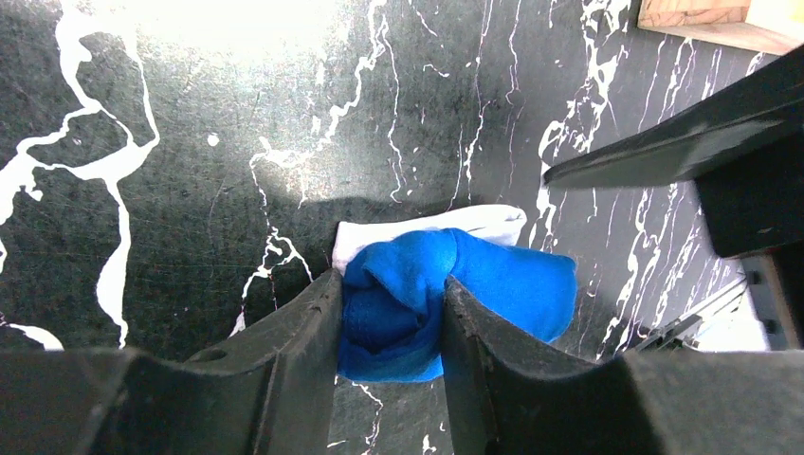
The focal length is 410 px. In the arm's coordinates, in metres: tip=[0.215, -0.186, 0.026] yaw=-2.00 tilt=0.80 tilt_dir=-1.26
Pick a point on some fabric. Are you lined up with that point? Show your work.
Fabric: at (518, 279)
Going straight down, the gripper lands at: (388, 280)
Error right in the picture ≈ 0.041 m
Error up in the picture ≈ -0.001 m
Picture right, in the arm's axes = (cos(yaw), sin(yaw)) = (cos(-2.00), sin(-2.00)) = (-0.416, -0.909)
Picture up, in the arm's axes = (-sin(yaw), cos(yaw)) = (0.909, -0.416)
Move = error right · picture right + error up · picture up = 0.041 · (-0.416, -0.909) + (-0.001) · (0.909, -0.416) = (-0.018, -0.037) m
Target = tip + move = (0.215, -0.186) + (-0.018, -0.037) = (0.197, -0.223) m
Distance to move = √((-0.018)² + (-0.037)²) = 0.041 m
Lined up (within 0.02 m)? 0.041 ≥ 0.02, so no
